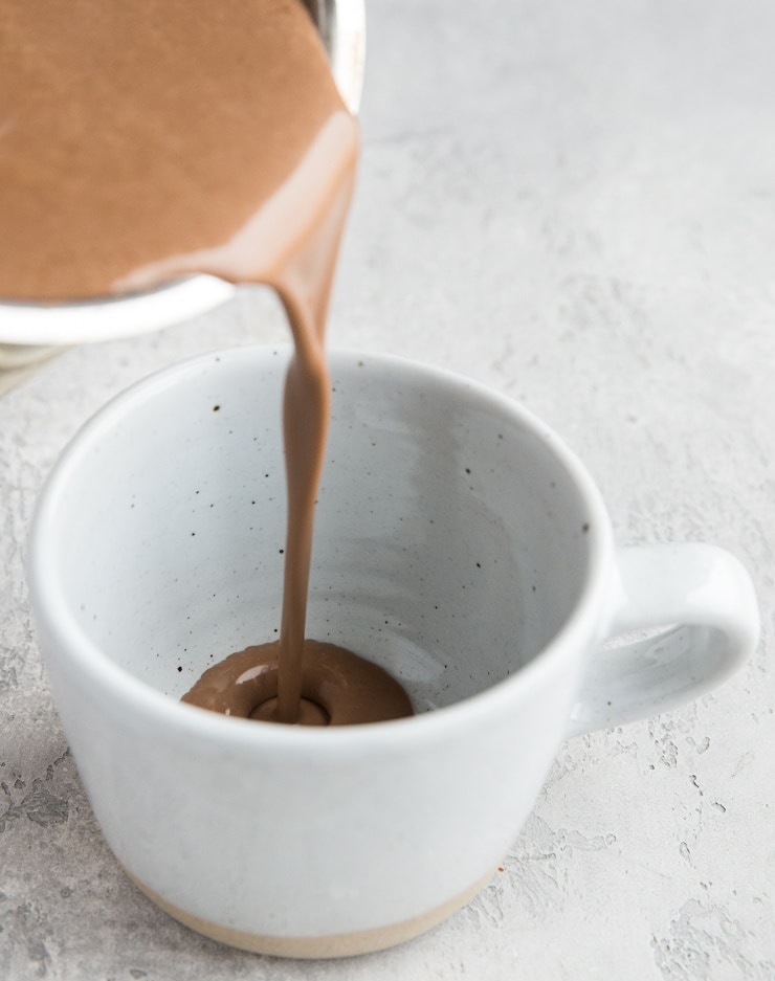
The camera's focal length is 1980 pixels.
Question: Length of the mug rim near (x=303, y=737)? (Unit: centimeters) Roughly is fine.
Answer: Looks like 9 centimetres.

Question: How much length does the unglazed clay base near (x=315, y=942) have? (Unit: centimeters) Roughly is fine.
Answer: 6 centimetres end to end.

Question: Depth to the mug handle near (x=683, y=636), please. (Unit: centimeters) Roughly is fine.
Answer: Roughly 33 centimetres.

